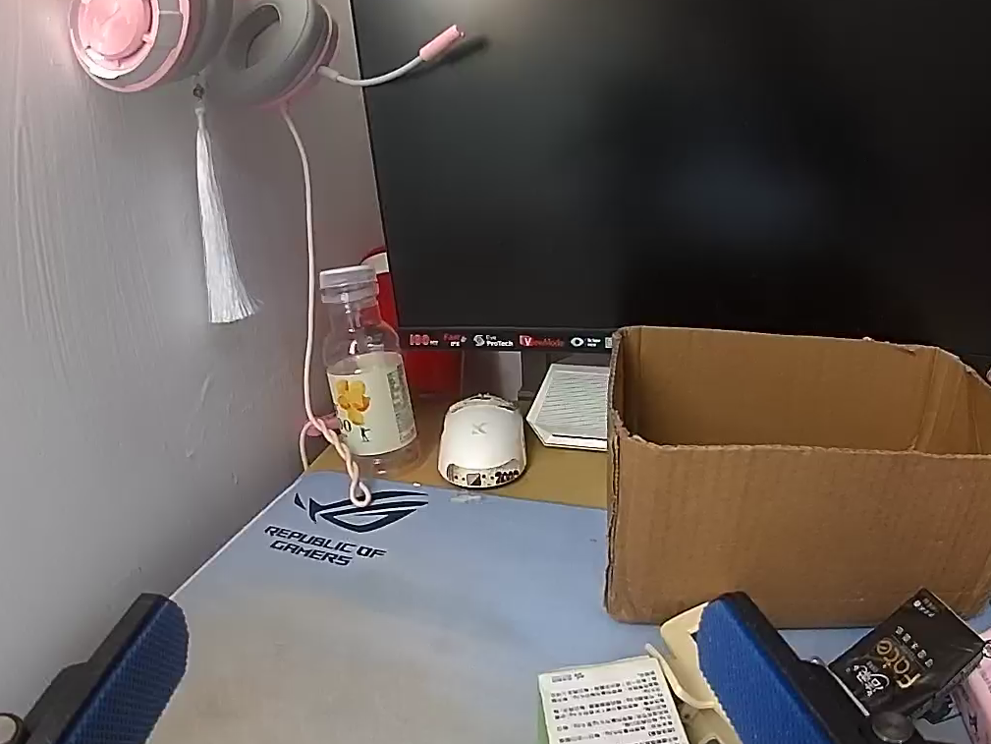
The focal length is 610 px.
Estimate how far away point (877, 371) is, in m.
0.320
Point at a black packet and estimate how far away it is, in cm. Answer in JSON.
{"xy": [923, 648], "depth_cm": 18.5}
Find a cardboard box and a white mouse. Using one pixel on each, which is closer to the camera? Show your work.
Cardboard box: pixel (825, 479), depth ≈ 21.2 cm
White mouse: pixel (481, 448), depth ≈ 42.1 cm
Compare the depths: 21.2 < 42.1
Answer: cardboard box
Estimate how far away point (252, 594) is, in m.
0.331
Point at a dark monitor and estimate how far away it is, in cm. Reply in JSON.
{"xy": [776, 71], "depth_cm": 26.3}
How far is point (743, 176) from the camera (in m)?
0.302
